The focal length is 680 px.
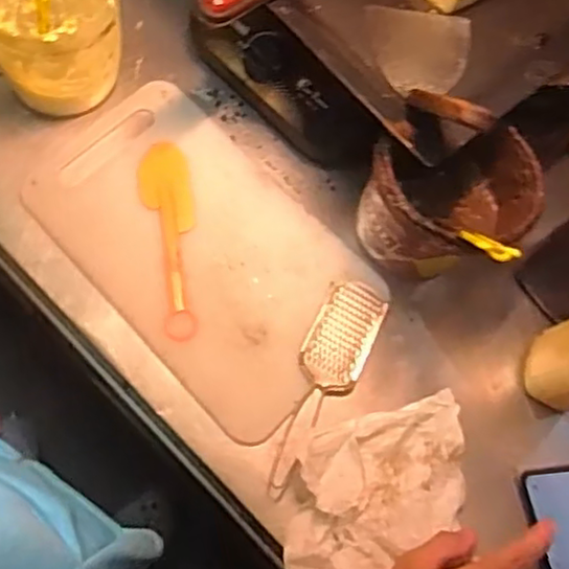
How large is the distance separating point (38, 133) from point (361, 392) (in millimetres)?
388

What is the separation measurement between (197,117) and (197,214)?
0.109 m

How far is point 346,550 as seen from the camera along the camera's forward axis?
587 millimetres

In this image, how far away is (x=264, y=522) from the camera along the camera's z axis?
58.4cm

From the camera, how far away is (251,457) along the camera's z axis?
1.952 feet

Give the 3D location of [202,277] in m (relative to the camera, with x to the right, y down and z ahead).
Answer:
(-0.076, -0.007, 0.624)

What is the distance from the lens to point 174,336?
0.611 metres

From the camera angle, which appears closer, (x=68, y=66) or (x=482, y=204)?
(x=68, y=66)

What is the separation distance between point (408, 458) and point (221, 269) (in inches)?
8.60

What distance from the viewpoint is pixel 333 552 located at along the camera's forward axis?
0.582 metres

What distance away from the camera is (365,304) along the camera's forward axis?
0.641 meters

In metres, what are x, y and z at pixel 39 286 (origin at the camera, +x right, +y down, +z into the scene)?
(-0.223, 0.002, 0.602)

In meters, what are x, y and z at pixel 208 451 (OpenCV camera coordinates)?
(-0.066, 0.136, 0.595)

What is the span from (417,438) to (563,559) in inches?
5.04

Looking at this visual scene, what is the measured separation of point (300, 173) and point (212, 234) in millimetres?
115

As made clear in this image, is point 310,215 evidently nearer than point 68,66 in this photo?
No

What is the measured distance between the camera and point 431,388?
63.8 centimetres

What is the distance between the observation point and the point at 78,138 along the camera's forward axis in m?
0.640

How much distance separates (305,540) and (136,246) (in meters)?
0.279

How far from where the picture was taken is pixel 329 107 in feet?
2.083
